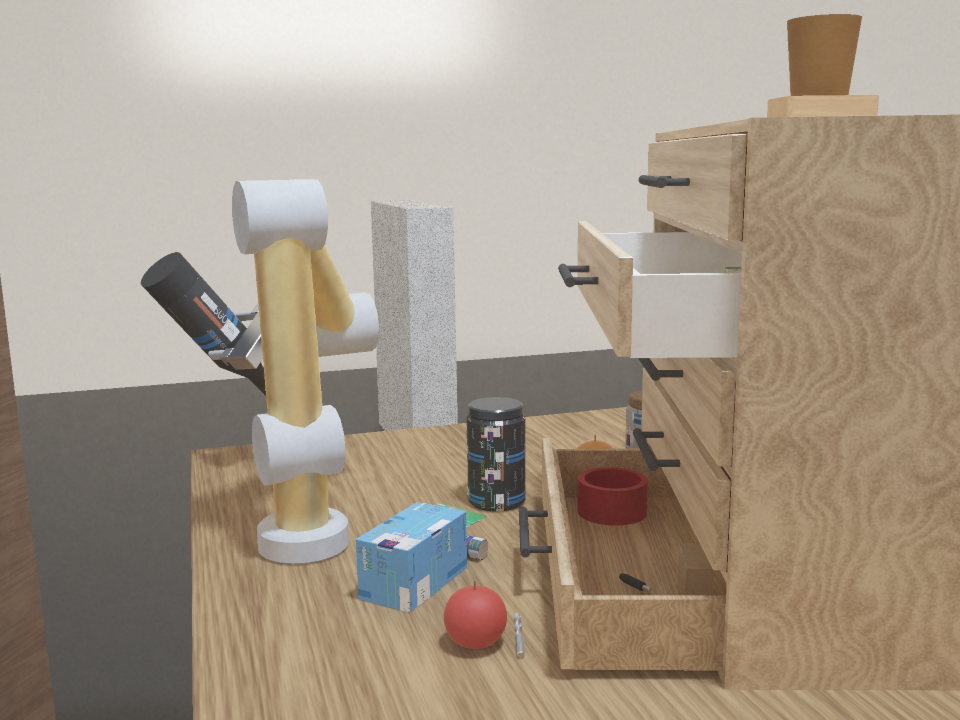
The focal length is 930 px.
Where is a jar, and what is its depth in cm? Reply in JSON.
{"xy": [496, 454], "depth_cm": 127.3}
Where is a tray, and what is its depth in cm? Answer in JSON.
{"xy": [823, 106], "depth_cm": 88.1}
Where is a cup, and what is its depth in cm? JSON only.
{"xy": [822, 53], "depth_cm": 94.5}
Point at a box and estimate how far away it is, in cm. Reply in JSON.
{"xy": [411, 556], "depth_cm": 100.2}
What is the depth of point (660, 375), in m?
0.98
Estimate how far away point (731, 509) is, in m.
0.82
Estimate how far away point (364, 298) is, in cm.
134.2
